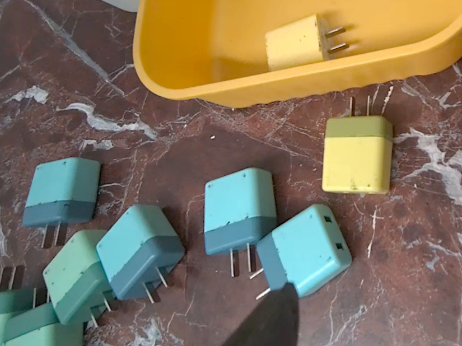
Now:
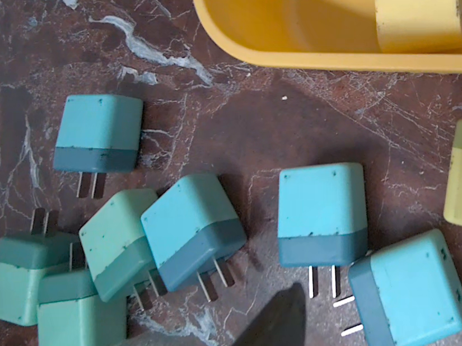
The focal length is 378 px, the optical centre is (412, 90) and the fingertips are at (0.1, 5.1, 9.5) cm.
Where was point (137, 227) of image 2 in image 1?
[93, 253]
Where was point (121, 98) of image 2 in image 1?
[82, 159]
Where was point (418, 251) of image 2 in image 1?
[304, 215]
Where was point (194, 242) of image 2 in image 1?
[139, 254]
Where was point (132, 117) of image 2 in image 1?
[91, 175]
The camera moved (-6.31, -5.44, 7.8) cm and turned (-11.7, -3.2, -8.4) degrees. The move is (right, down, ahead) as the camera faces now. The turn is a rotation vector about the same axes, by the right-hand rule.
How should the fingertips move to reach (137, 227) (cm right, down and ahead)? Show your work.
Match in image 1: (93, 253)
Lens distortion: small
Corrected for the turn = (93, 253) rotated by (11.7, 3.2, 8.4) degrees = (129, 122)
Parallax in y = 122 - 227 = -105 px
Pixels from centre = 122 - 90 = 32 px
Depth = (focal length × move down - pixels from centre × move ahead) / parallax = (378 × (-5.44) - 32 × 7.8) / (-105) = (-2056.32 - 249.6) / (-105) = -2305.92 / (-105) = 22.0 cm
Right of the camera ≈ -16.1 cm
Down from the camera ≈ 7.4 cm
From the fingertips = (right, down, depth) - fingertips = (-16.1, 7.4, 22.0) - (0.1, 5.1, 9.5) = (-16.2, 2.3, 12.5) cm
If I closed now, would that point be between the fingertips? no
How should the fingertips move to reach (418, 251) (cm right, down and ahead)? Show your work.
Match in image 1: (304, 215)
Lens distortion: small
Corrected for the turn = (304, 215) rotated by (11.7, 3.2, 8.4) degrees = (320, 118)
Parallax in y = 118 - 251 = -133 px
Pixels from centre = 118 - 90 = 28 px
Depth = (focal length × move down - pixels from centre × move ahead) / parallax = (378 × (-5.44) - 28 × 7.8) / (-133) = (-2056.32 - 218.4) / (-133) = -2274.72 / (-133) = 17.1 cm
Right of the camera ≈ 0.3 cm
Down from the camera ≈ 6.8 cm
From the fingertips = (right, down, depth) - fingertips = (0.3, 6.8, 17.1) - (0.1, 5.1, 9.5) = (0.2, 1.7, 7.6) cm
If I closed now, would that point be between the fingertips? no
